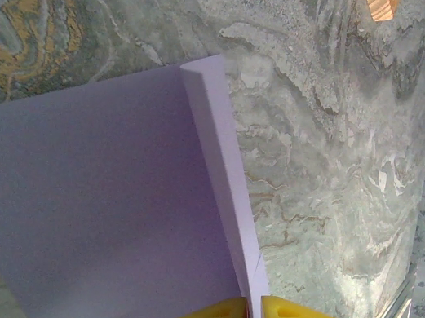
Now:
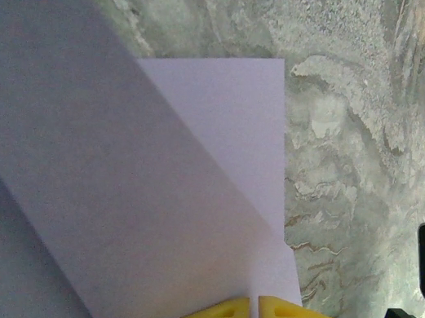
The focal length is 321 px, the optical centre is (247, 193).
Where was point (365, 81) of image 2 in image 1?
[290, 47]
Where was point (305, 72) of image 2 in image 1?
[231, 35]
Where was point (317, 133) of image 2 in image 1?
[247, 83]
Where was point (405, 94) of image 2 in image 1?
[334, 63]
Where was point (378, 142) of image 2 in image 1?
[309, 100]
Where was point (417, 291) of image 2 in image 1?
[370, 247]
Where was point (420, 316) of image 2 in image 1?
[378, 273]
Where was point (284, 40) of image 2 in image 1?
[211, 9]
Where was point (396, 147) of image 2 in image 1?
[330, 108]
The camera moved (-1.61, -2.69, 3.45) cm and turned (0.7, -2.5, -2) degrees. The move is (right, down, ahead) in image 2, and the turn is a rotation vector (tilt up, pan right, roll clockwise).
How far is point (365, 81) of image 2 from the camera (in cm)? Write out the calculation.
In image 1: (290, 47)
Lens distortion: small
Without the rotation = (290, 47) rotated by (-0.7, 2.5, 2) degrees = (309, 53)
Shift in x = 309 - 365 = -56 px
Pixels from centre = 309 - 247 = 62 px
Depth = (focal length * move right - pixels from centre * move ahead) / shift = (321 * (-1.61) - 62 * 3.45) / (-56) = (-516.81 - 213.9) / (-56) = -730.71 / (-56) = 13.0 cm
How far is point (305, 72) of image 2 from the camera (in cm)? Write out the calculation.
In image 1: (231, 35)
Lens distortion: small
Without the rotation = (231, 35) rotated by (-0.7, 2.5, 2) degrees = (250, 40)
Shift in x = 250 - 305 = -55 px
Pixels from centre = 250 - 247 = 3 px
Depth = (focal length * move right - pixels from centre * move ahead) / shift = (321 * (-1.61) - 3 * 3.45) / (-55) = (-516.81 - 10.35) / (-55) = -527.16 / (-55) = 9.6 cm
